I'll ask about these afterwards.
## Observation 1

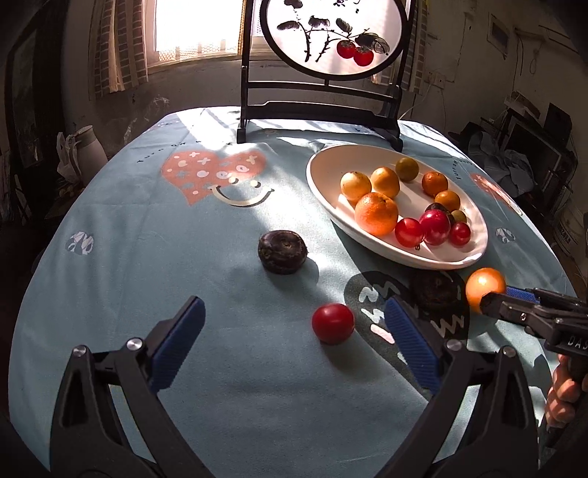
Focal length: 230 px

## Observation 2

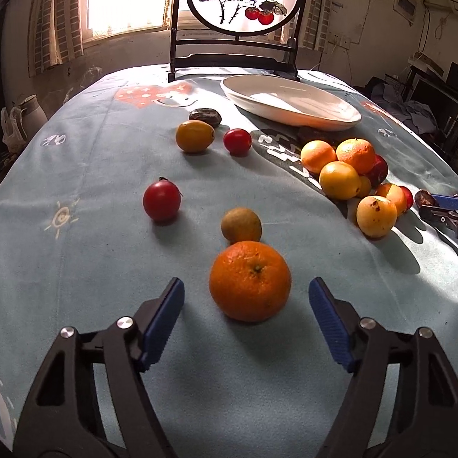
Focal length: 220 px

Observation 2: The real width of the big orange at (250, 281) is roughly 4.2 cm.
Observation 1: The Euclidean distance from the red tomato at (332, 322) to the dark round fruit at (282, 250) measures 7.4 cm.
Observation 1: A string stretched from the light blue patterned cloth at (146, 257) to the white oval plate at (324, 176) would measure 22.9 cm.
